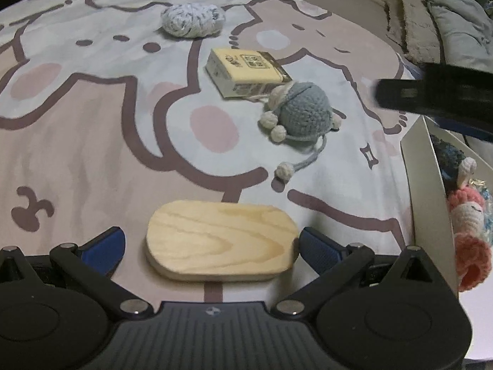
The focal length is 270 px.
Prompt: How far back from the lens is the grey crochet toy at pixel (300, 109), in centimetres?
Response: About 20.1 centimetres.

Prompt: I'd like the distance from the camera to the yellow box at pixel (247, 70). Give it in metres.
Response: Somewhere near 0.225 metres.

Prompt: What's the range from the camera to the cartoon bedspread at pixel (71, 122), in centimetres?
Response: I'd estimate 17.7 centimetres.

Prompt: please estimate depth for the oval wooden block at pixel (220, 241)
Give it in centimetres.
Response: The depth is 12.9 centimetres.

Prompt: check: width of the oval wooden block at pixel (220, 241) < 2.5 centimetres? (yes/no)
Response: no

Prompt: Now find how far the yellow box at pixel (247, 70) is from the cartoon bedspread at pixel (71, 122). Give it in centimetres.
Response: 15.4 centimetres or so.

